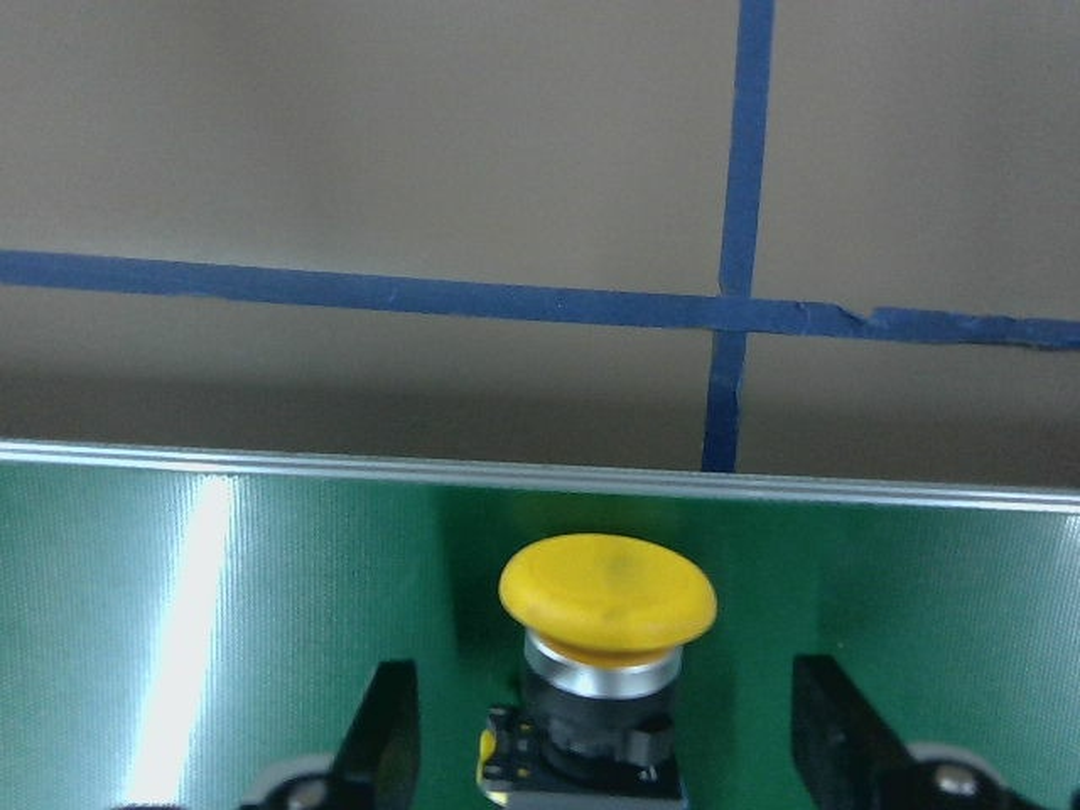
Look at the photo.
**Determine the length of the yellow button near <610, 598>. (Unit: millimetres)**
41 millimetres

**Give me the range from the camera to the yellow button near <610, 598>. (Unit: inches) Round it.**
6 inches

